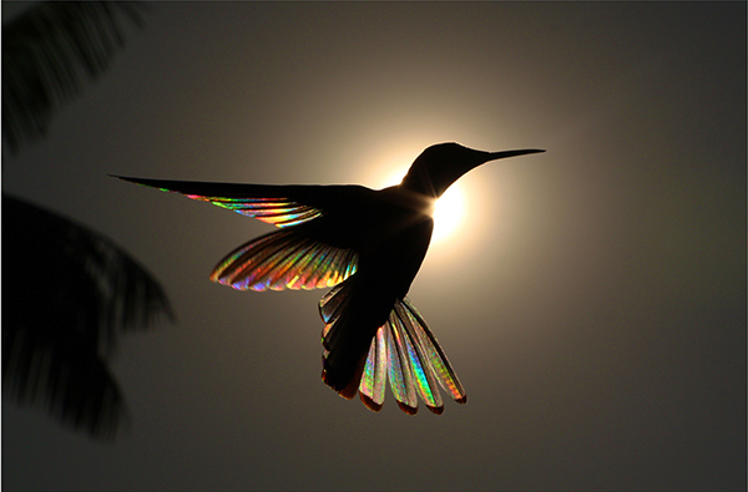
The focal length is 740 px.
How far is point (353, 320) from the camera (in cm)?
28.2
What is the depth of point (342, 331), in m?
0.283
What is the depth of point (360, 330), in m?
0.284
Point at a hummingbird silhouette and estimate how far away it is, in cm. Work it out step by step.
Position in the image: (353, 270)
Edge pixels: (271, 184), (465, 401)
Size in pixels = √((465 − 271)² + (401 − 184)²) = 291 px
True size ≈ 11.0 cm
Distance = focal length × true size / size in pixels = 740 × 11.0 / 291 = 28.0 cm
